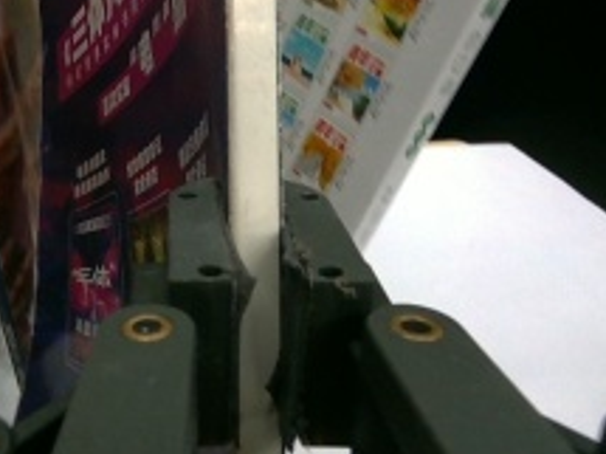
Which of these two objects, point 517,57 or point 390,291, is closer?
point 390,291

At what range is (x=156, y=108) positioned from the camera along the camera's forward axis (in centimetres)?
15.4

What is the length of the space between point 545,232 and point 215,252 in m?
0.537

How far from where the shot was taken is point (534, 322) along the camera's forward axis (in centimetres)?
46.1

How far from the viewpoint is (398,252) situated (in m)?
0.474

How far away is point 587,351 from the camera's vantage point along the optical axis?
0.455 metres

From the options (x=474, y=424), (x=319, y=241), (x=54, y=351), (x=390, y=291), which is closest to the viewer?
(x=474, y=424)

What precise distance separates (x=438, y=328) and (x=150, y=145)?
104mm

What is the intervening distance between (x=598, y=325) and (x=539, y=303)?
43mm

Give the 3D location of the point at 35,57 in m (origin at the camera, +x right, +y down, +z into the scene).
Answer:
(-0.114, -0.072, 0.243)

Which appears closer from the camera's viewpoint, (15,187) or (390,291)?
(15,187)

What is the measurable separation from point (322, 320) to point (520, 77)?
1.398 meters

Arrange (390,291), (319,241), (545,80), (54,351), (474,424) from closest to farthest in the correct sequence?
1. (474,424)
2. (319,241)
3. (54,351)
4. (390,291)
5. (545,80)

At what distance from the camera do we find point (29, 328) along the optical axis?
226 mm

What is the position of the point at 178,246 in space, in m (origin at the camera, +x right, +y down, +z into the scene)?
(-0.017, 0.003, 0.084)

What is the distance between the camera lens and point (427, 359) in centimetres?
7.0

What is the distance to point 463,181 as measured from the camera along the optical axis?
0.606 m

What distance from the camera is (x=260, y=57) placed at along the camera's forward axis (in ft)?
0.300

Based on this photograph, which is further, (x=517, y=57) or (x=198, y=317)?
(x=517, y=57)

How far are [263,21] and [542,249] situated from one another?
501 mm

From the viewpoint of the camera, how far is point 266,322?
90 mm

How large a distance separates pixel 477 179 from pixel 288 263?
56.1 centimetres

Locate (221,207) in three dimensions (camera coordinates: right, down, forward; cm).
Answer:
(-1.3, -0.3, 9.6)
